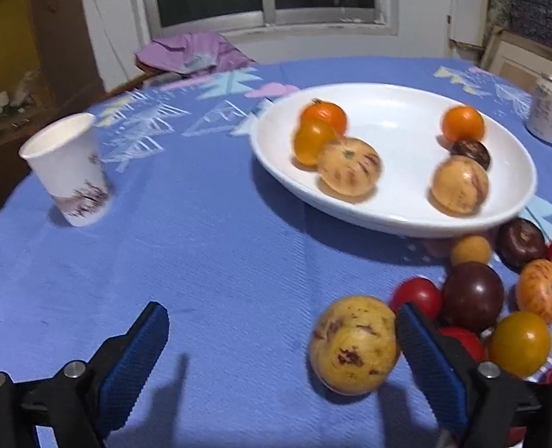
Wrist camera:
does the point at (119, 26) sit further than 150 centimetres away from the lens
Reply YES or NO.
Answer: NO
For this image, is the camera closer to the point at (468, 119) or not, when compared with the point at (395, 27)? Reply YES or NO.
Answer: YES
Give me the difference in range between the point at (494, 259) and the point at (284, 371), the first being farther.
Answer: around 3.5 centimetres
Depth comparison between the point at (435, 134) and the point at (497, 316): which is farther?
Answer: the point at (435, 134)
